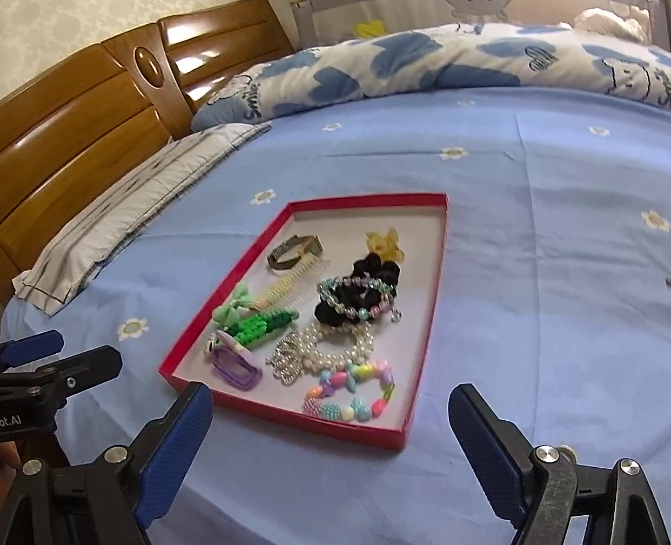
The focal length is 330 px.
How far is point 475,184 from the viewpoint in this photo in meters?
0.403

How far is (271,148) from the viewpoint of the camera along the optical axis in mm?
748

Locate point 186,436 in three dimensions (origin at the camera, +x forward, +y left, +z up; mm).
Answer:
(85, 46, -50)

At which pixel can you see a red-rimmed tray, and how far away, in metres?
(288,412), 0.193 metres

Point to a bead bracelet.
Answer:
(353,394)

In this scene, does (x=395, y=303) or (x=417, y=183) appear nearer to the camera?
(x=395, y=303)

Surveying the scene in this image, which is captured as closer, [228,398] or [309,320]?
[228,398]

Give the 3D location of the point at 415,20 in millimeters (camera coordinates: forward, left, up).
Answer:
(1238, -391, 1230)

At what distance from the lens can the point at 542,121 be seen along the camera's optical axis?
521mm

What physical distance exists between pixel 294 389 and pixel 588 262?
0.980 feet

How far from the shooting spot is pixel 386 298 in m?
0.265

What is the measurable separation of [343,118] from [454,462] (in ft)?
2.611

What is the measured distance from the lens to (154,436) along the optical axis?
0.074 meters

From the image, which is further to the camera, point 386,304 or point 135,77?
point 135,77

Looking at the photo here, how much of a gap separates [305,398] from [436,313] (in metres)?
0.127

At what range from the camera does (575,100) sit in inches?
22.64

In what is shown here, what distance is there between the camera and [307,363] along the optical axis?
0.809ft

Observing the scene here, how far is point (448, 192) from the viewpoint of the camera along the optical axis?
0.407 meters

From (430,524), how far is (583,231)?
1.057 feet
